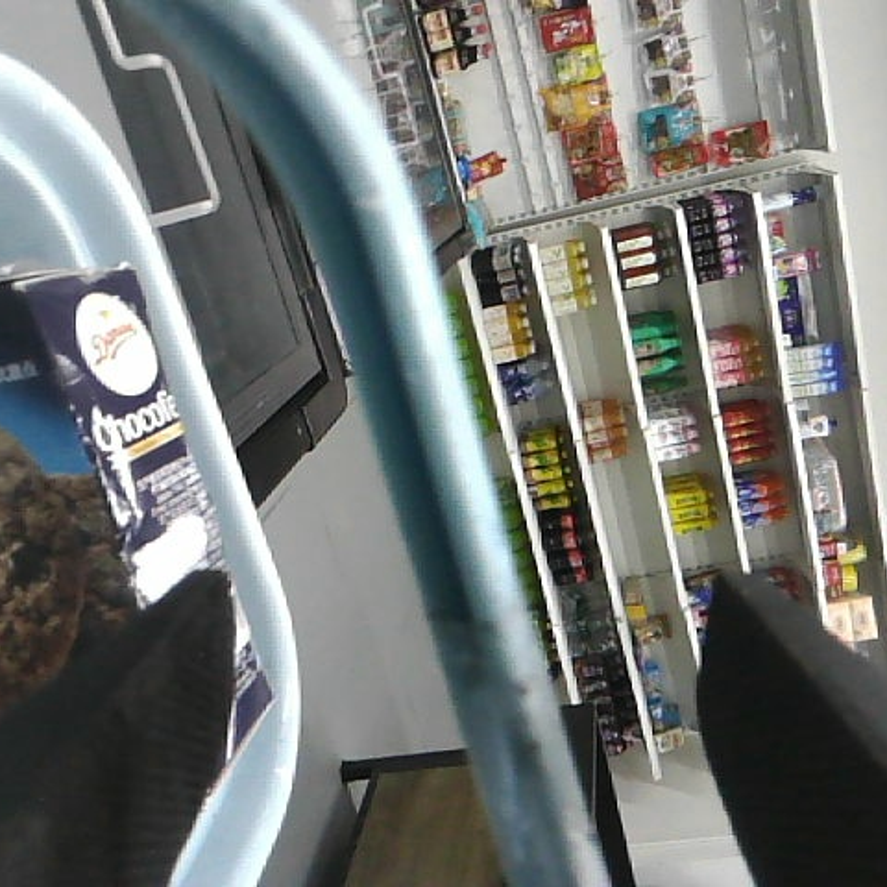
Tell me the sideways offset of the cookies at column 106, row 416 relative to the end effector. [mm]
Left by 77 millimeters

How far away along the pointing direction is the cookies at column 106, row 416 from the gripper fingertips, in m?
0.077 meters

